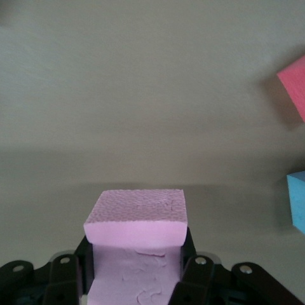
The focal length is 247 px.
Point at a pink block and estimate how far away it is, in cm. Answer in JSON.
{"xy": [136, 220], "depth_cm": 13.1}
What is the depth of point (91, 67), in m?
0.24
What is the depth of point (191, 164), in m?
0.26
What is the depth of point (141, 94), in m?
0.25
